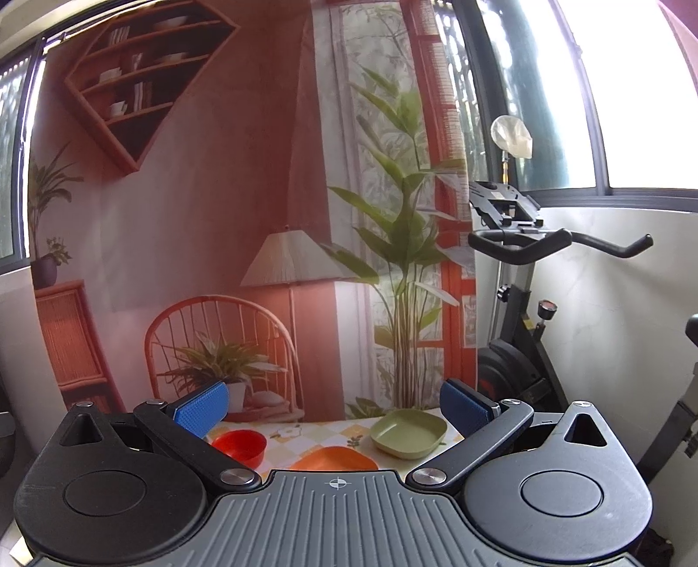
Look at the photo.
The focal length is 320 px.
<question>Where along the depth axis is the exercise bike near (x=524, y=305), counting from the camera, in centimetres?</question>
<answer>~86 cm</answer>
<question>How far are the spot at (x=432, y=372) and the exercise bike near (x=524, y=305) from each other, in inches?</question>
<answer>~14 in</answer>
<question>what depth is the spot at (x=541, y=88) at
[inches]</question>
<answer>~39 in</answer>
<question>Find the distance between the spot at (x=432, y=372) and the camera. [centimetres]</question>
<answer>~93 cm</answer>
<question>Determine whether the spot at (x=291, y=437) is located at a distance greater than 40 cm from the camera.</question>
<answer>Yes</answer>
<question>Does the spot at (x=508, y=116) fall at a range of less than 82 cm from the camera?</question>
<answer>No</answer>
